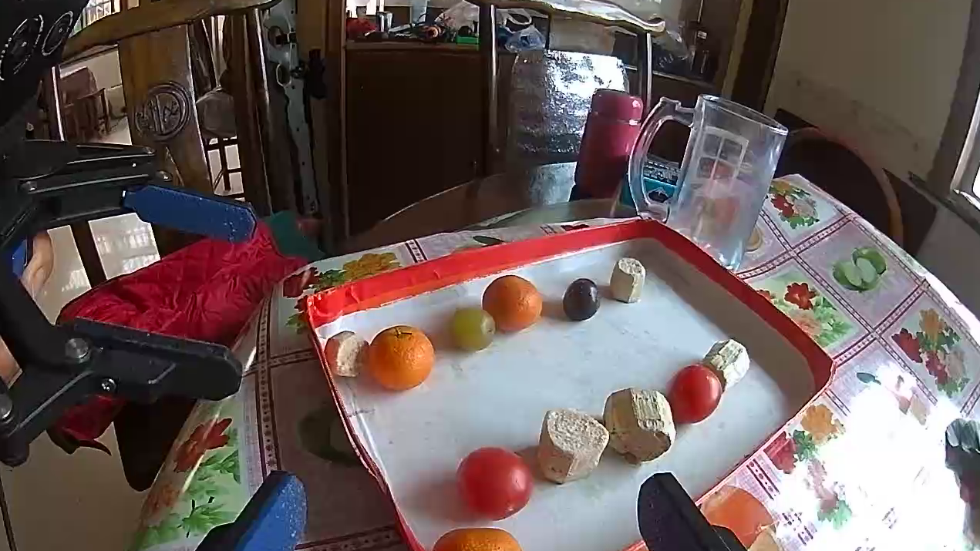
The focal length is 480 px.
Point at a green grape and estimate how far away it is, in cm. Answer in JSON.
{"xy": [473, 327], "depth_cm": 26.8}
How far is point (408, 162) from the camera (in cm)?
120.3
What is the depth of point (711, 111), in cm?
30.4
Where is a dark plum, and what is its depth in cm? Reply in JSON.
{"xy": [580, 299], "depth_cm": 30.2}
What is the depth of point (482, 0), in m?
0.605
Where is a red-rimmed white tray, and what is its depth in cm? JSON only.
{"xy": [812, 349], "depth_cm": 27.4}
